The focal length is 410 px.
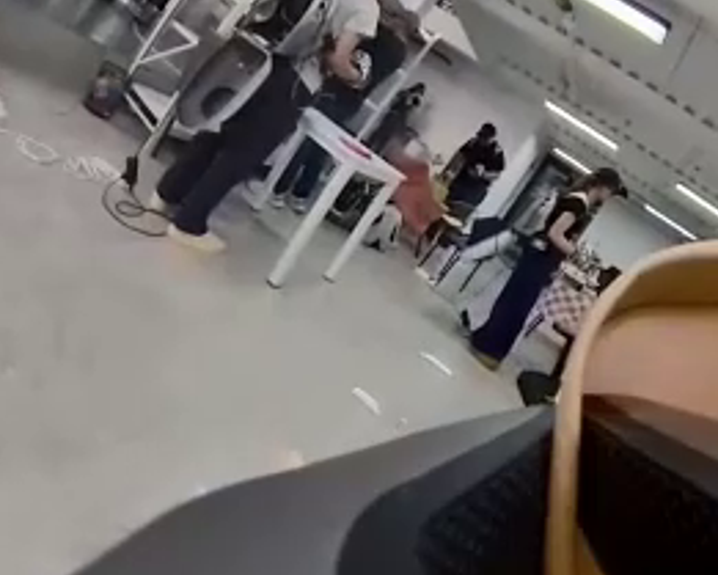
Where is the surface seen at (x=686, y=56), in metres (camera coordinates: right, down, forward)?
(2.386, -1.776, 2.133)

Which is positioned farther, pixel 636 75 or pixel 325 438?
pixel 636 75

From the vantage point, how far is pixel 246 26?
5.250 ft

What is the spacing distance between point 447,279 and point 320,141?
2.200m

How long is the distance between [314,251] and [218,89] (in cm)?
130.0

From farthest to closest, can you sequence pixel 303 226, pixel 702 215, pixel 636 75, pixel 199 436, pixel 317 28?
pixel 702 215 > pixel 636 75 > pixel 303 226 > pixel 317 28 > pixel 199 436

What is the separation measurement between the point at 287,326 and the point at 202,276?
15.62 inches

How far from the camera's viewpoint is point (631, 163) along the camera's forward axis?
4.116 m

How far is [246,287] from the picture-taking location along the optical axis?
196.0 centimetres

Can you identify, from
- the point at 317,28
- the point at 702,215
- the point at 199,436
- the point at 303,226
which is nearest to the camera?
the point at 199,436

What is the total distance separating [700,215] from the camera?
12.831 feet

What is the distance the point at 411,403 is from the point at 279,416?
64.9 centimetres

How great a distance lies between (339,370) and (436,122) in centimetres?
421.5

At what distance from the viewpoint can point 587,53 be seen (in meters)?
3.195

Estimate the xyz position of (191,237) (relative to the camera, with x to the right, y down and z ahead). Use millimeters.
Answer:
(-746, -196, 1955)

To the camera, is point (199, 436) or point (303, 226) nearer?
point (199, 436)

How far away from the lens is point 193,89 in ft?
5.361

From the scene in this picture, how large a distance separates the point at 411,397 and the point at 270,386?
0.652m

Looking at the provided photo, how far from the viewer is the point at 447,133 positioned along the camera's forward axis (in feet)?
16.593

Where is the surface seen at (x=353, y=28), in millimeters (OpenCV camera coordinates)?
(-97, -1039, 1569)

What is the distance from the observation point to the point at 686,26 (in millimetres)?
1838

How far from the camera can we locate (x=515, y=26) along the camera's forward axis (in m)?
3.676

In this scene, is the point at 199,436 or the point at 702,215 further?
the point at 702,215
